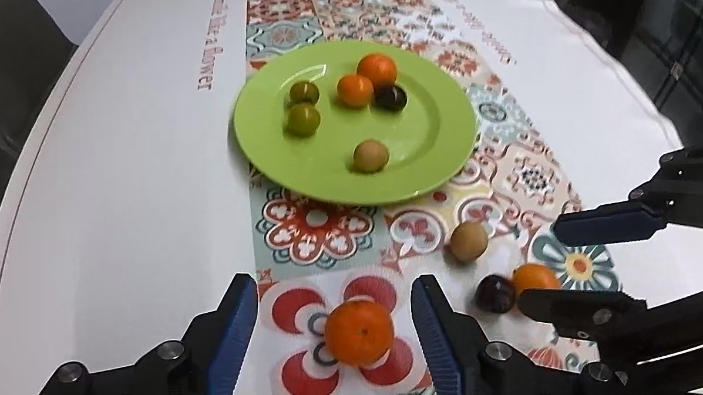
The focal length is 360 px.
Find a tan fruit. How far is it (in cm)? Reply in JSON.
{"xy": [469, 241], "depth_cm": 23.6}
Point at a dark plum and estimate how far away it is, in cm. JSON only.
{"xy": [494, 294], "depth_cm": 21.4}
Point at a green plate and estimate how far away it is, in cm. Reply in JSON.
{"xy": [433, 144], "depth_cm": 30.3}
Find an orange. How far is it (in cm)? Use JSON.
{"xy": [359, 332], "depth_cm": 19.1}
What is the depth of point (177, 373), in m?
0.071
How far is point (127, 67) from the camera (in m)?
0.407
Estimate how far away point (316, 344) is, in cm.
21.6
